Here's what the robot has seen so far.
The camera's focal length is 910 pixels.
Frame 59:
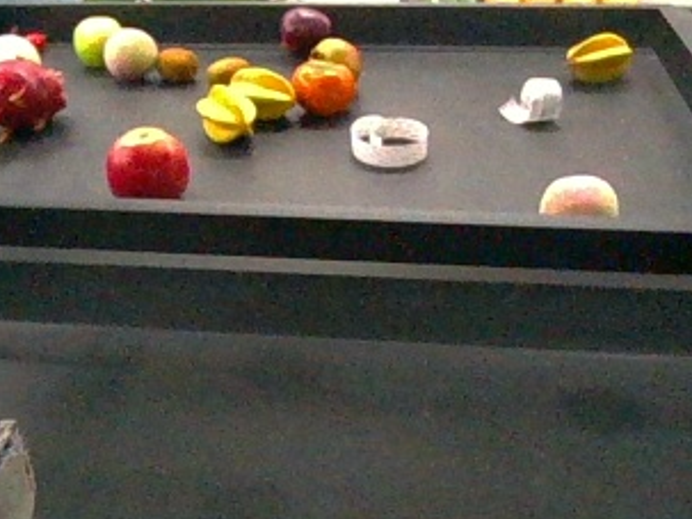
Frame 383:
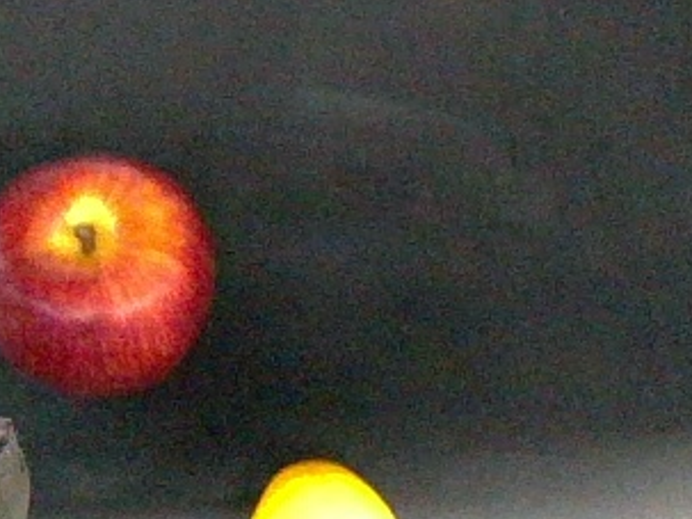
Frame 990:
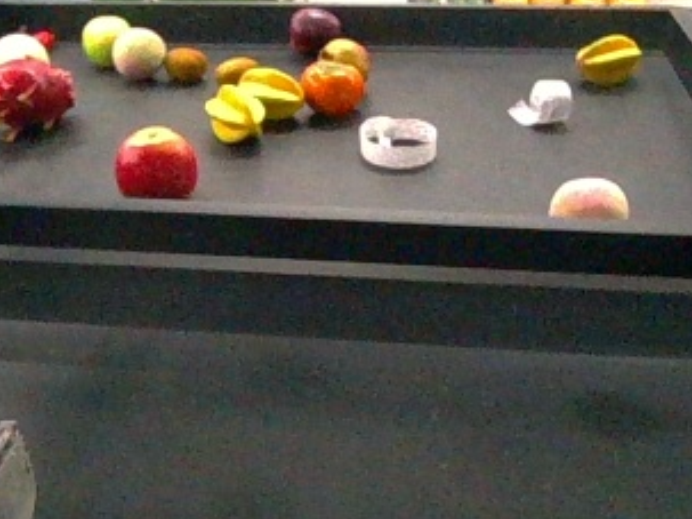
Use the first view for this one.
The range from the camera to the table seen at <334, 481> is 27.2 inches.
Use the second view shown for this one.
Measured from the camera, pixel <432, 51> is 16.1 inches away.
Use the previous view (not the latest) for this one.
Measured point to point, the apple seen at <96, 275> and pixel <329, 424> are 4.1 inches apart.
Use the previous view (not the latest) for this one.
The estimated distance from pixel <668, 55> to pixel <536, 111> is 2.9 inches.
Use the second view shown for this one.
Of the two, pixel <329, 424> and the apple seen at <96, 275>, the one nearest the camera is the apple seen at <96, 275>.
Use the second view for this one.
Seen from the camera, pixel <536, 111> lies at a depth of 15.8 inches.
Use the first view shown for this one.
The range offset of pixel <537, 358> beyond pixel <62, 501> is 5.7 inches.
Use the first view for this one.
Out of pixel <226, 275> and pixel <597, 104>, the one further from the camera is pixel <597, 104>.
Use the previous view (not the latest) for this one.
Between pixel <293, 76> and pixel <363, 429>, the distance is 6.2 inches.
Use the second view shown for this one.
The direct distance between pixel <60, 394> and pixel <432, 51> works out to 8.6 inches.
